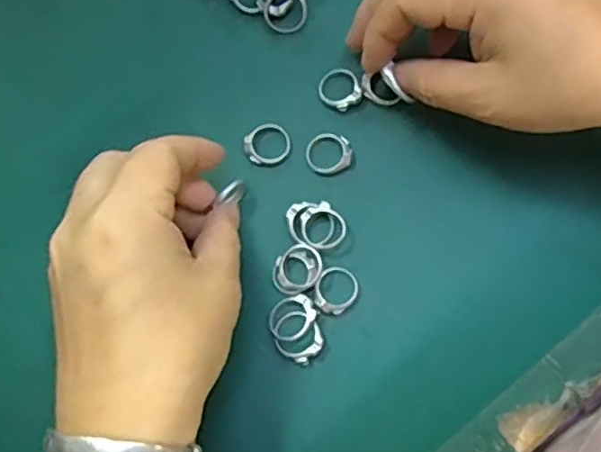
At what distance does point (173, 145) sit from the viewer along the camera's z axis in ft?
0.831

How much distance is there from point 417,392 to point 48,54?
0.245m

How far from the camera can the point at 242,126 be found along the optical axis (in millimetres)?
312

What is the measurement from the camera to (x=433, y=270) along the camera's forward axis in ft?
0.957

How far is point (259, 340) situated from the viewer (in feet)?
0.936

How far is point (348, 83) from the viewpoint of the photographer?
311 millimetres

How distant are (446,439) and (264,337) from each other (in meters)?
0.091

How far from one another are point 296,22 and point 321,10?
17mm

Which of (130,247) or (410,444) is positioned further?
(410,444)

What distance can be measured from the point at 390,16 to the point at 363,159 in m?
0.069

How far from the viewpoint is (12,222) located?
31.1cm

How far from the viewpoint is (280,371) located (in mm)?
282

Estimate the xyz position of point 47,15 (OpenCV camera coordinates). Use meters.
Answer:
(-0.129, -0.107, 0.339)

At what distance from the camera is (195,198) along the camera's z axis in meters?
0.286

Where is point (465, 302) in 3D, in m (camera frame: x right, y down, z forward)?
(0.075, 0.035, 0.288)

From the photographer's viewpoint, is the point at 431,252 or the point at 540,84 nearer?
the point at 540,84

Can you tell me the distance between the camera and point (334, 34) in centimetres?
32.3

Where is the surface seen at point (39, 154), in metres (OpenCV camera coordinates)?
(-0.125, -0.034, 0.320)

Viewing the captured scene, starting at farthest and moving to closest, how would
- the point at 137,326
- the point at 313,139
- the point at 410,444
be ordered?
the point at 313,139, the point at 410,444, the point at 137,326

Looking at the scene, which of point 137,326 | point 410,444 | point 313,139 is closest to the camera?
point 137,326

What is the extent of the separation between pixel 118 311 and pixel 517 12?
0.580ft

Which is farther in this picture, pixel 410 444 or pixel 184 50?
pixel 184 50
